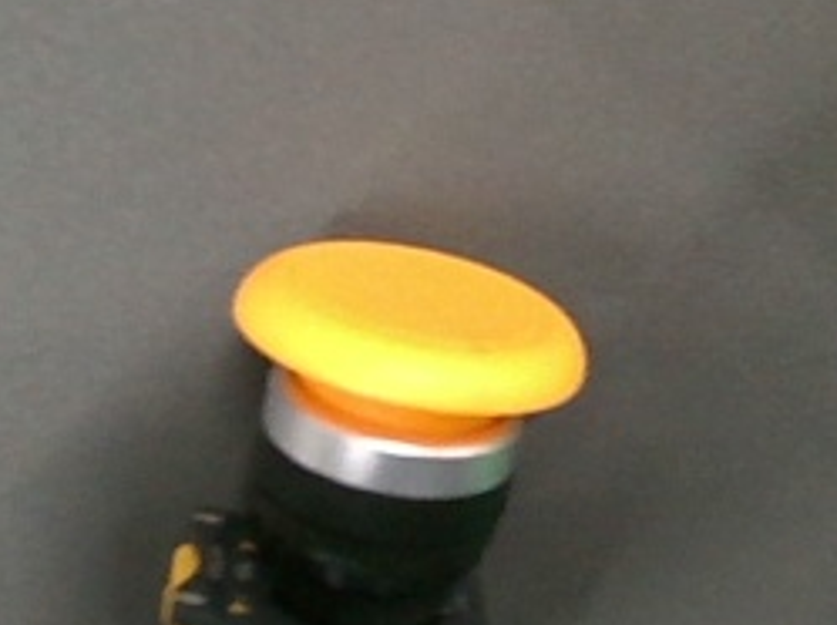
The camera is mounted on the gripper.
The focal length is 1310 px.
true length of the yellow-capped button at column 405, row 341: 4 cm
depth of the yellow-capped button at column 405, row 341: 13 cm
